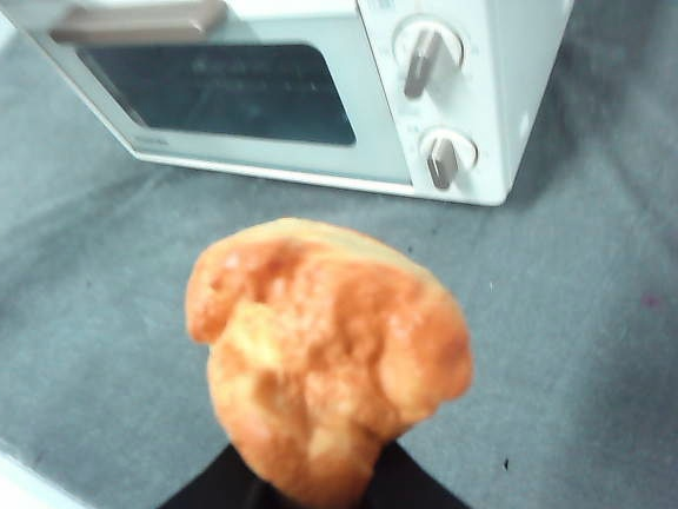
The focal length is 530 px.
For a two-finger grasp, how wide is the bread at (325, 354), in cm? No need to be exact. ~4cm
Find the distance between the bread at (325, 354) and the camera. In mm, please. ~81mm
